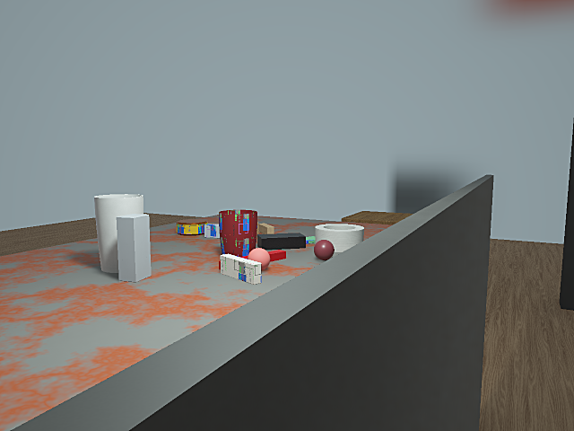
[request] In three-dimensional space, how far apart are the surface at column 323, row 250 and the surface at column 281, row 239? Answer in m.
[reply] 0.16
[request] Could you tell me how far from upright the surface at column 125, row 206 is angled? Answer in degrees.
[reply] 1
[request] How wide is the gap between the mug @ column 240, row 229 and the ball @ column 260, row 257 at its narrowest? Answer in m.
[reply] 0.07
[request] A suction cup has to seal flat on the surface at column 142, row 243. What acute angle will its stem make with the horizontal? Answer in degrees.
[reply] 0
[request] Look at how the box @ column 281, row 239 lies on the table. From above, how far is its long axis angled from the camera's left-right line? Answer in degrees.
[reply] 14
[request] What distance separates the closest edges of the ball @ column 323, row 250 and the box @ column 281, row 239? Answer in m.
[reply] 0.11
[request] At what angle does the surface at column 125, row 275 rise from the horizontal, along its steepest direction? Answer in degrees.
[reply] 90
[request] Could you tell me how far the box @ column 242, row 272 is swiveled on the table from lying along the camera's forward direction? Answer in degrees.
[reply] 42
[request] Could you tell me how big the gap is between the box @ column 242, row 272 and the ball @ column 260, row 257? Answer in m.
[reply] 0.03
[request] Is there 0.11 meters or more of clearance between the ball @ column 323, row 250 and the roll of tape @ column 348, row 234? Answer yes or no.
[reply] no
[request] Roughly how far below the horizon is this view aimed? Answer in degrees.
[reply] 7
